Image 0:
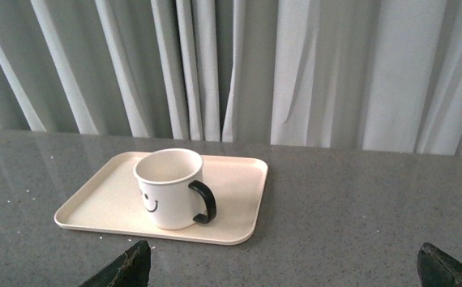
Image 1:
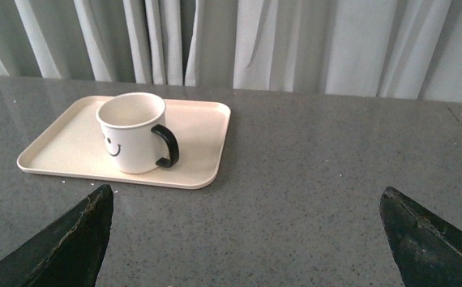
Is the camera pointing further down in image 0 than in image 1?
no
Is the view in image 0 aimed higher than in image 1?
yes
